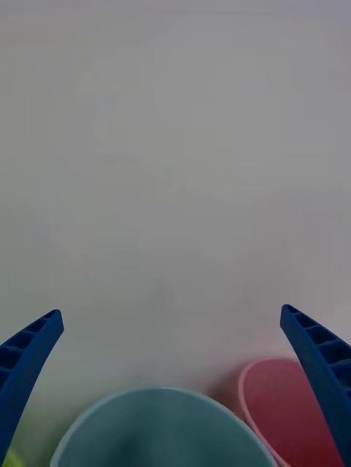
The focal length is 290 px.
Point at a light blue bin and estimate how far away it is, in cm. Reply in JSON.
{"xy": [153, 427], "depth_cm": 26.6}
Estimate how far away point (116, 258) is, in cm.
24.5
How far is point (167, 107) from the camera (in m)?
0.230
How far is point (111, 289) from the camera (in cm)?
25.1
